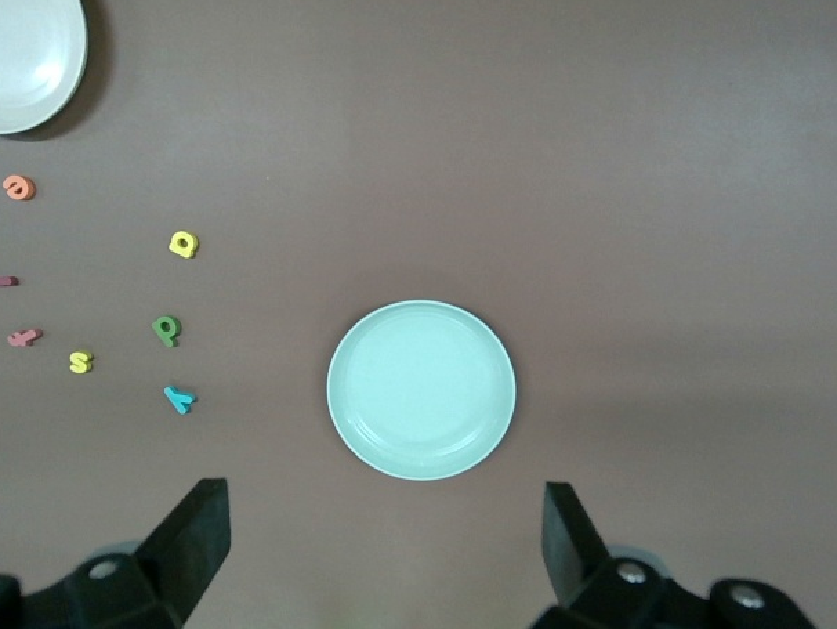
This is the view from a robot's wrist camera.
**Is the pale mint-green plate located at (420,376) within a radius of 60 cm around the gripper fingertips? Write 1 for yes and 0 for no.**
1

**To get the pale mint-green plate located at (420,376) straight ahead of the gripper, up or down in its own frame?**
down

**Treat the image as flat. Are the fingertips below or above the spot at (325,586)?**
above

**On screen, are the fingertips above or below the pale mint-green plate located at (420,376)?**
below

